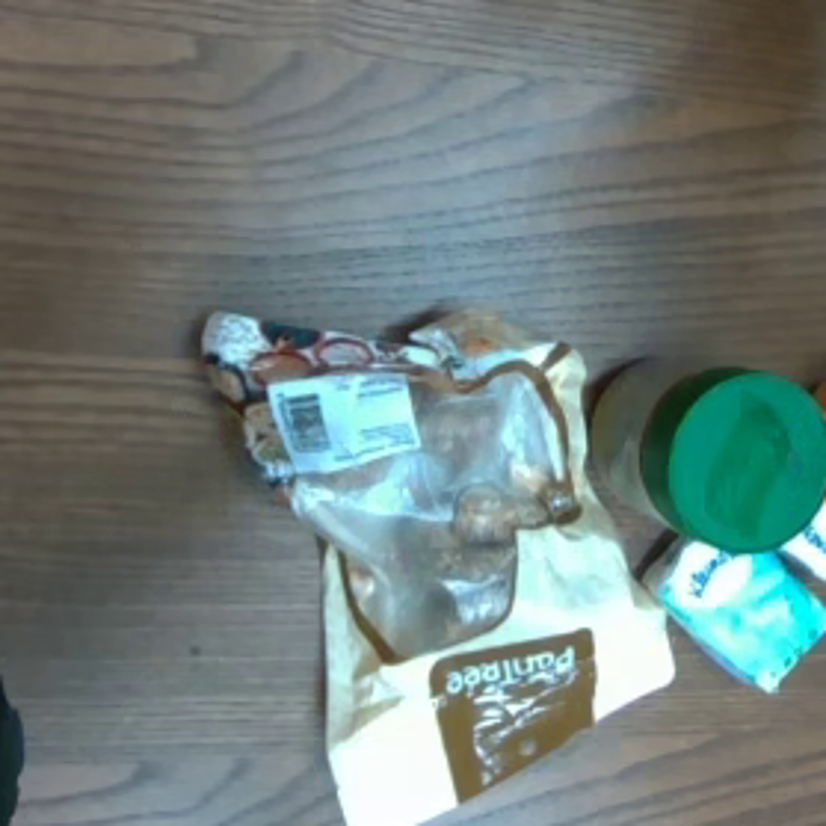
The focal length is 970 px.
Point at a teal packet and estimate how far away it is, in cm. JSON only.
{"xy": [756, 620], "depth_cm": 40.9}
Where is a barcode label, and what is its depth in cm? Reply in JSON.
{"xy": [341, 413], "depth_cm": 34.6}
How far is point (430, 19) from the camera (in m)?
0.383
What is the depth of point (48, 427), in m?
0.362
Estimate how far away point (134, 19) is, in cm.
35.7
